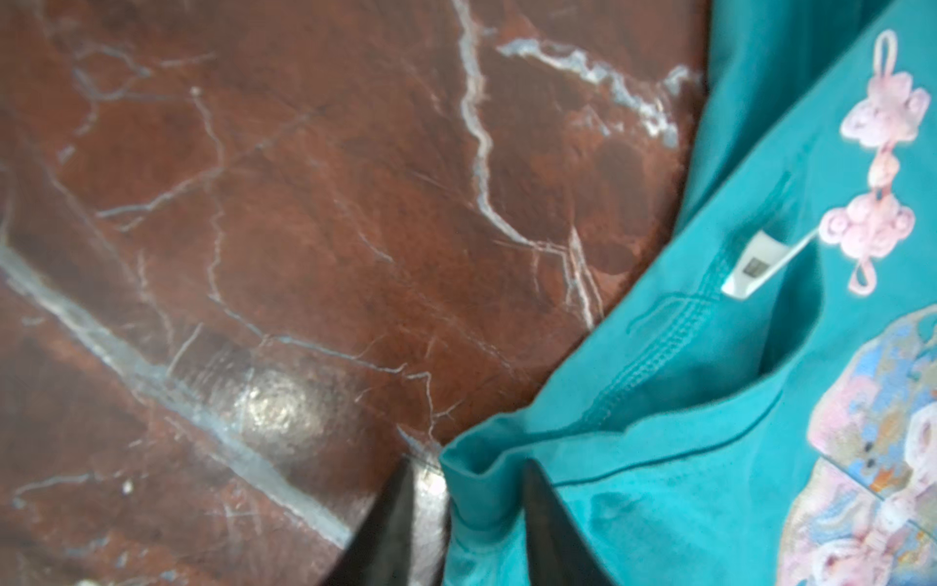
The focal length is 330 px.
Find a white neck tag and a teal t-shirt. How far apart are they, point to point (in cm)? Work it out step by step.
White neck tag: at (766, 255), depth ~ 9.4 cm
Teal t-shirt: at (730, 432), depth ~ 10.2 cm
Difference in the image plane ~ 5.1 cm
Depth difference = 10.2 - 9.4 = 0.8 cm
Straight-line distance = sqrt(difference in the image plane**2 + depth difference**2) = sqrt(5.1**2 + 0.8**2) = 5.2 cm
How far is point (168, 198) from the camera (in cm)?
7.5
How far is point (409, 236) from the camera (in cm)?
8.6
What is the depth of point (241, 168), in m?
0.077
